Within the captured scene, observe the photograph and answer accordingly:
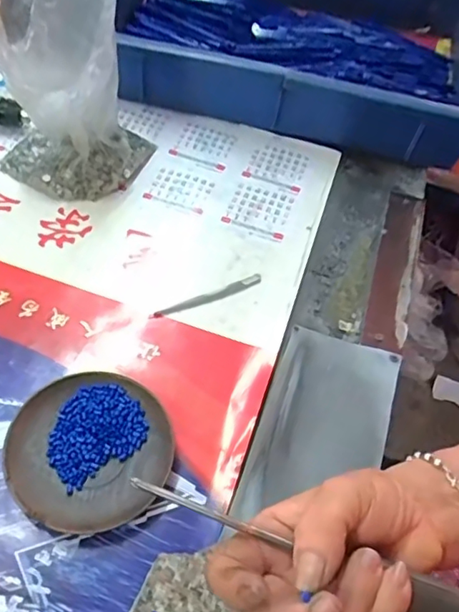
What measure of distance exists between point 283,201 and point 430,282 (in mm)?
865

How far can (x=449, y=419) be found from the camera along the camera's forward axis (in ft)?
4.056

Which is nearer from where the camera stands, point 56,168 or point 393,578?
point 393,578

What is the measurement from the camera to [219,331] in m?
0.462

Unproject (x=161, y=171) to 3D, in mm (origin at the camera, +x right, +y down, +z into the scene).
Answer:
(-71, -138, 570)

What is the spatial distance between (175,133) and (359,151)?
20.3 centimetres

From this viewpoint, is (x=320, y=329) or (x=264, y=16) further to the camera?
(x=264, y=16)

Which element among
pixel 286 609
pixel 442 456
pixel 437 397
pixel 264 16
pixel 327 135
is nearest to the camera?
pixel 286 609

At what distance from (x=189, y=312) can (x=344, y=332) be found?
135mm

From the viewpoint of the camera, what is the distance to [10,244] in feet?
1.598

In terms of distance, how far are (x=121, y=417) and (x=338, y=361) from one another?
0.181m

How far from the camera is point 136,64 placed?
22.88 inches

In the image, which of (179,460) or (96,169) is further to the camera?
(96,169)

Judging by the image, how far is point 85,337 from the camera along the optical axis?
0.442 m

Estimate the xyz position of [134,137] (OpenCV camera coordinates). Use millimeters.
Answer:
(-99, -173, 573)

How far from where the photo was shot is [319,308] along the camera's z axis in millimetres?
490

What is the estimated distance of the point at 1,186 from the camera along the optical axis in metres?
0.525

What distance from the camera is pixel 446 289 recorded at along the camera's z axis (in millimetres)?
1293

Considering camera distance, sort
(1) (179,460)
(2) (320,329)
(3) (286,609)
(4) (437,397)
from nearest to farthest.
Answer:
(3) (286,609)
(1) (179,460)
(2) (320,329)
(4) (437,397)

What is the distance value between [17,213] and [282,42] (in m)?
0.393

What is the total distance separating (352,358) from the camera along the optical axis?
45.2 centimetres

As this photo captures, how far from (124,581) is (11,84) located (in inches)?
15.77

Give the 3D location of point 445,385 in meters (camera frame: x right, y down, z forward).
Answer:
(0.490, 0.184, 1.261)
